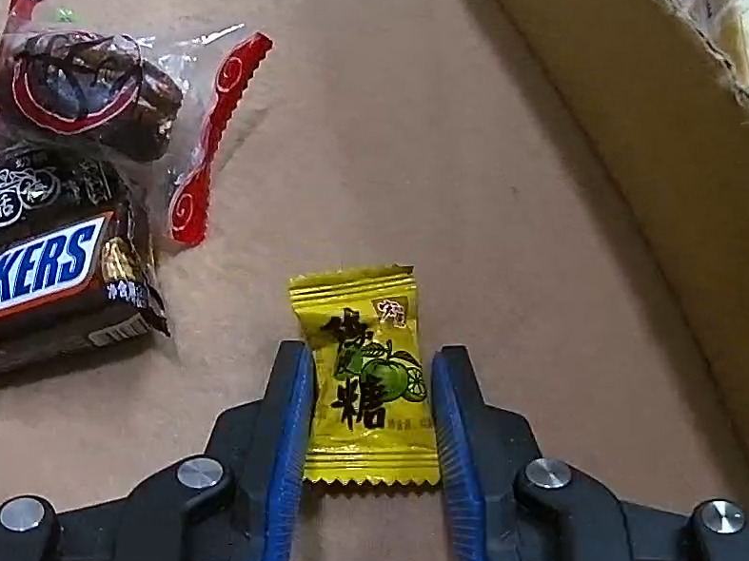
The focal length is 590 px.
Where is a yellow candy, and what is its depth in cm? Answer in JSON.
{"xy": [367, 375], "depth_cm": 11.9}
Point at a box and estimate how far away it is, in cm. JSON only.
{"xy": [601, 70], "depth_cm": 12.7}
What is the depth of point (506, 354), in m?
0.126
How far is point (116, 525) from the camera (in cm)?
6.8
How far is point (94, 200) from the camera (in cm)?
13.1
